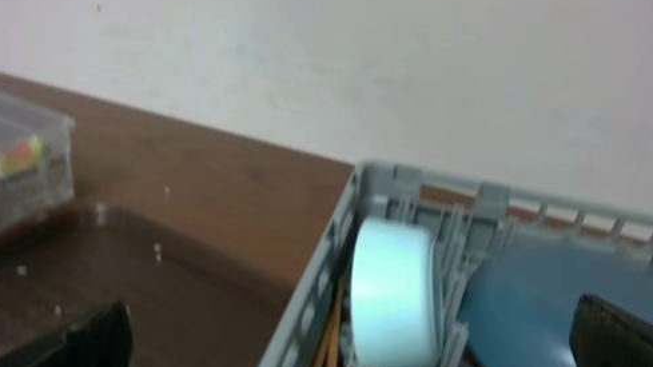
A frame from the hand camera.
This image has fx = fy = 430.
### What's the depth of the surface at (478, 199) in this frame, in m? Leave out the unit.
0.465

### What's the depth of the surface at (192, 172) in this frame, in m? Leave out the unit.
0.621

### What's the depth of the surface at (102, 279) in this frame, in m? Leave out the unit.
0.420

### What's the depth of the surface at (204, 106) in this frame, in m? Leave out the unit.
0.756

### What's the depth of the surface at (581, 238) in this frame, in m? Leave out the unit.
0.448

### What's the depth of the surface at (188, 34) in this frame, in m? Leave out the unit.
0.708

